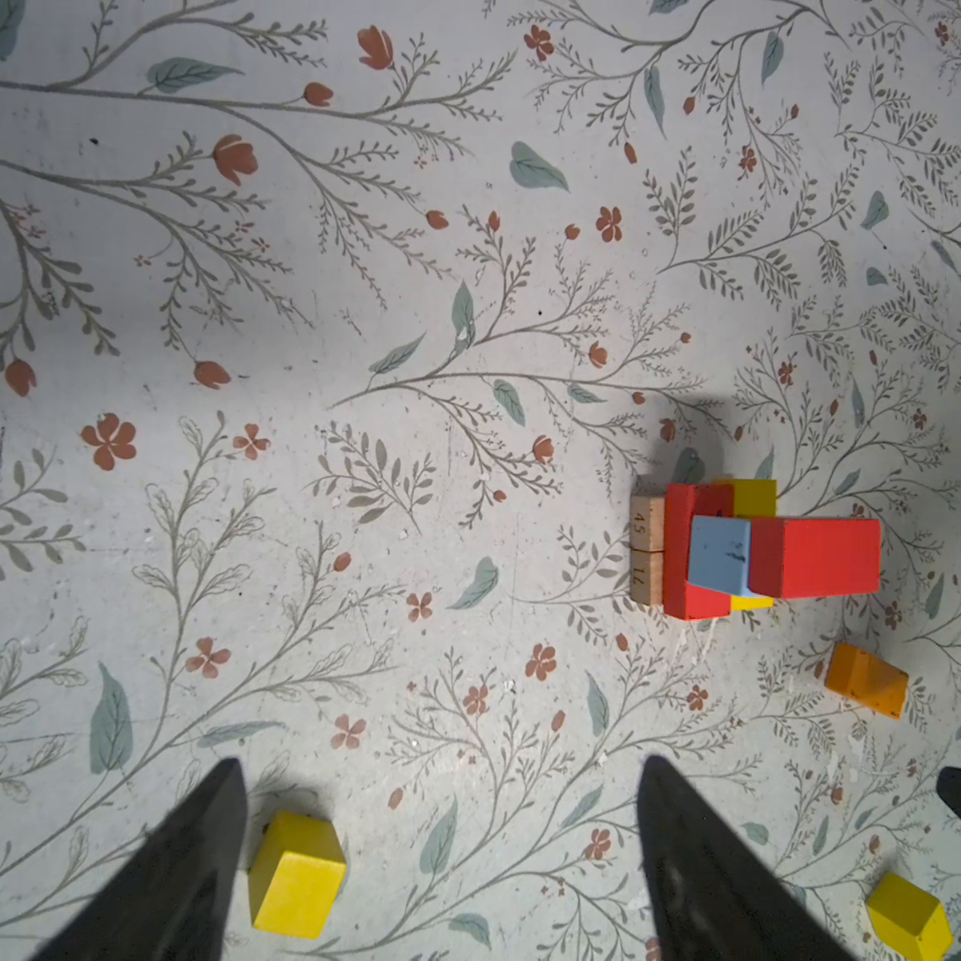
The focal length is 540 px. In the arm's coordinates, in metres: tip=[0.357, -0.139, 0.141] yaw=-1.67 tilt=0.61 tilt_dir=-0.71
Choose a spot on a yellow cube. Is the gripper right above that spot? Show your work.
Yellow cube: at (298, 869)
Where the gripper would land: (312, 627)
Error right in the image ~ -0.009 m
Error up in the image ~ -0.073 m
Image right, in the arm's axes = (cos(yaw), sin(yaw)) = (cos(-1.67), sin(-1.67)) = (-0.099, -0.995)
Image up, in the arm's axes = (-sin(yaw), cos(yaw)) = (0.995, -0.099)
Move = error right * image right + error up * image up = -0.009 * (-0.099, -0.995) + (-0.073) * (0.995, -0.099) = (-0.072, 0.016) m
Target = tip + move = (0.357, -0.139) + (-0.072, 0.016) = (0.285, -0.123) m
Length of the move = sqrt((-0.072)**2 + 0.016**2) = 0.074 m
Lined up (within 0.02 m)? 0.074 >= 0.02, so no
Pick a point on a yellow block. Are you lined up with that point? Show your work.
Yellow block: at (752, 492)
Where the gripper would land: (312, 627)
Error right in the image ~ 0.209 m
Error up in the image ~ 0.049 m
Image right, in the arm's axes = (cos(yaw), sin(yaw)) = (cos(-1.67), sin(-1.67)) = (-0.099, -0.995)
Image up, in the arm's axes = (-sin(yaw), cos(yaw)) = (0.995, -0.099)
Move = error right * image right + error up * image up = 0.209 * (-0.099, -0.995) + 0.049 * (0.995, -0.099) = (0.028, -0.213) m
Target = tip + move = (0.357, -0.139) + (0.028, -0.213) = (0.385, -0.352) m
Length of the move = sqrt(0.028**2 + (-0.213)**2) = 0.215 m
Lined up (within 0.02 m)? 0.215 >= 0.02, so no
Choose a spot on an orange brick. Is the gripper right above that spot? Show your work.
Orange brick: at (864, 678)
Where the gripper would land: (312, 627)
Error right in the image ~ 0.330 m
Error up in the image ~ -0.058 m
Image right, in the arm's axes = (cos(yaw), sin(yaw)) = (cos(-1.67), sin(-1.67)) = (-0.099, -0.995)
Image up, in the arm's axes = (-sin(yaw), cos(yaw)) = (0.995, -0.099)
Move = error right * image right + error up * image up = 0.330 * (-0.099, -0.995) + (-0.058) * (0.995, -0.099) = (-0.090, -0.323) m
Target = tip + move = (0.357, -0.139) + (-0.090, -0.323) = (0.267, -0.462) m
Length of the move = sqrt((-0.090)**2 + (-0.323)**2) = 0.335 m
Lined up (within 0.02 m)? 0.335 >= 0.02, so no
